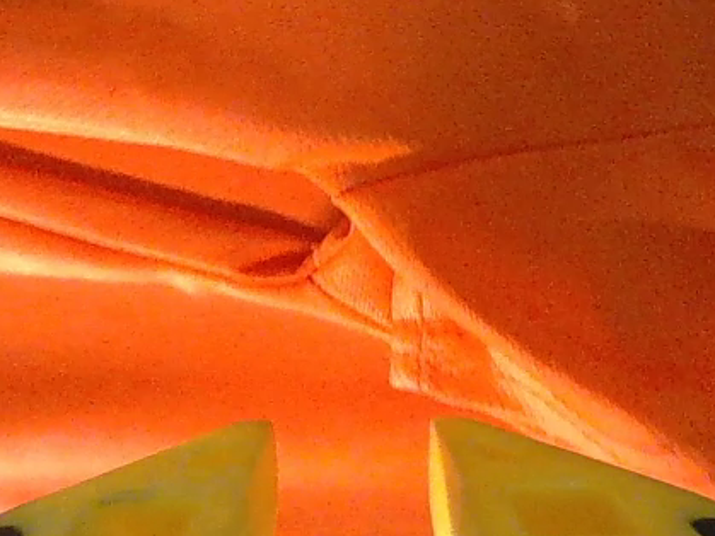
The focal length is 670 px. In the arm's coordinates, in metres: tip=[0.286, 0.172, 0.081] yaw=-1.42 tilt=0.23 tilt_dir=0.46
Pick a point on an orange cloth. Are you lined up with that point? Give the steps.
Orange cloth: at (354, 115)
Where the gripper would land: (368, 310)
Offset right in the picture ≈ -0.003 m
Offset up in the picture ≈ 0.043 m
Picture right, in the arm's axes = (cos(yaw), sin(yaw)) = (cos(-1.42), sin(-1.42)) = (0.150, -0.989)
Picture up, in the arm's axes = (-sin(yaw), cos(yaw)) = (0.989, 0.150)
Move = offset right × picture right + offset up × picture up = -0.003 × (0.150, -0.989) + 0.043 × (0.989, 0.150) = (0.042, 0.009) m
Target = tip + move = (0.286, 0.172) + (0.042, 0.009) = (0.328, 0.181) m
Length of the move = √(0.042² + 0.009²) = 0.043 m
Lined up (within 0.02 m)? 0.043 ≥ 0.02, so no
